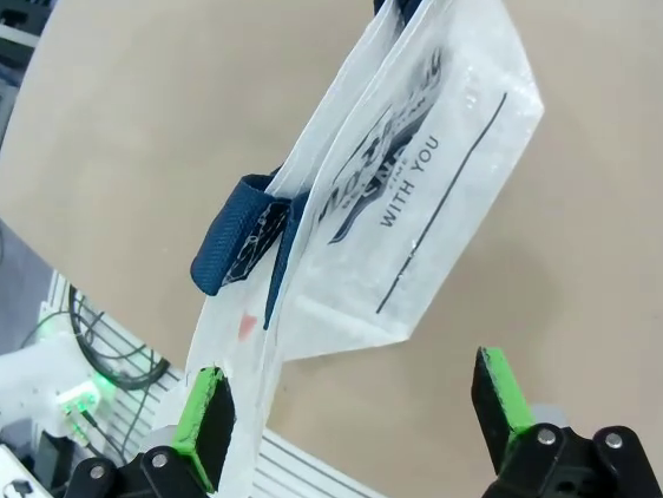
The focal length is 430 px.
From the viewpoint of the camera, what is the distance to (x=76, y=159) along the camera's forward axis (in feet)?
1.586

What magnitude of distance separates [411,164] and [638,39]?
26.4cm

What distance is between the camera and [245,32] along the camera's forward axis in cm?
41.3

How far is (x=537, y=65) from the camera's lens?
0.329 metres

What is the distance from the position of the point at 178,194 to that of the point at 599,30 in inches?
17.93

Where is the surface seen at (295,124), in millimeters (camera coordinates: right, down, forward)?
(-34, -119, 396)

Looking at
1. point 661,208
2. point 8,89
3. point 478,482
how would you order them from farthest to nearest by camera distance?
point 8,89 → point 478,482 → point 661,208

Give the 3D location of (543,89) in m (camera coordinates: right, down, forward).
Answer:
(0.186, -0.143, 0.328)

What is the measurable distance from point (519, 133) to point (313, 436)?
340mm

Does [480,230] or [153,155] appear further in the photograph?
[153,155]

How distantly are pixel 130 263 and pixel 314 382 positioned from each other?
0.250 m

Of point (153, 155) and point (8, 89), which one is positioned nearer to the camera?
point (153, 155)

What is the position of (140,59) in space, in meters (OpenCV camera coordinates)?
(-0.234, -0.234, 0.455)

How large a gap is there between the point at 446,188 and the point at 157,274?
0.312 meters

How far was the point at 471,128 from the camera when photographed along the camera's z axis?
347 mm

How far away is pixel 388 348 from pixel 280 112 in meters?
0.245

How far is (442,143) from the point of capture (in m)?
0.354

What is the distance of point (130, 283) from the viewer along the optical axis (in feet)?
1.495

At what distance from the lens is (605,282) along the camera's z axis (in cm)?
31.5

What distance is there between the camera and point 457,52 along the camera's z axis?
0.347 metres

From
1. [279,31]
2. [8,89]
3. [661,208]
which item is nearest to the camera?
[661,208]

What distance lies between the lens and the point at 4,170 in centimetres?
54.1

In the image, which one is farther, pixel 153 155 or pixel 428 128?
pixel 153 155
